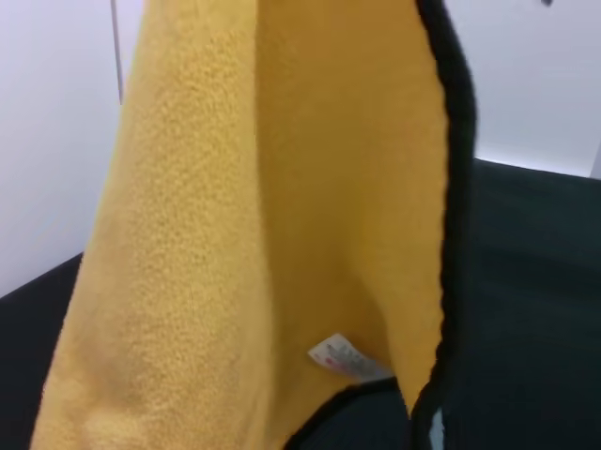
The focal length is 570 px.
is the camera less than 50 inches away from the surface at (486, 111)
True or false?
true
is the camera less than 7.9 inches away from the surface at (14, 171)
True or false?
false
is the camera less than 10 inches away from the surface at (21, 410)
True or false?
false
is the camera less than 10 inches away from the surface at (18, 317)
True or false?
false
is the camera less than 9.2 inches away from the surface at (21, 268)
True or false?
false
